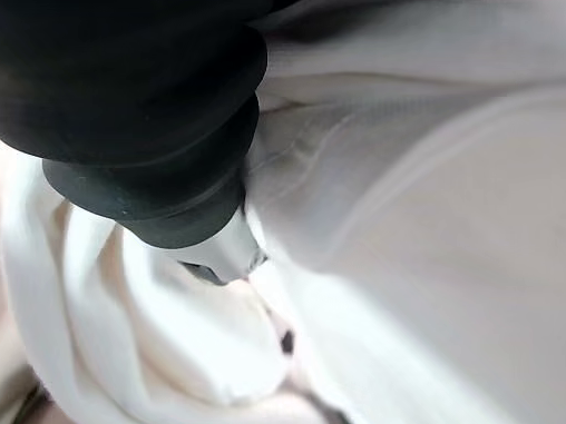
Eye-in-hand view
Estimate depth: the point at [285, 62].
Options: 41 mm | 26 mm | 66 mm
66 mm
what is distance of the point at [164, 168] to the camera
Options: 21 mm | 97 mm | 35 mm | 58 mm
58 mm
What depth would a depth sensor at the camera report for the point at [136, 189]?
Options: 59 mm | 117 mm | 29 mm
59 mm
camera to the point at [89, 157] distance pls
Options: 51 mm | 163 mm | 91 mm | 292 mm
51 mm
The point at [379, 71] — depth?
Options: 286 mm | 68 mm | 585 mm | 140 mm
68 mm
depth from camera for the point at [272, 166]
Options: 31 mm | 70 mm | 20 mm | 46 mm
70 mm
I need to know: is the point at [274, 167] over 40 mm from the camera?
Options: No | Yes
Yes
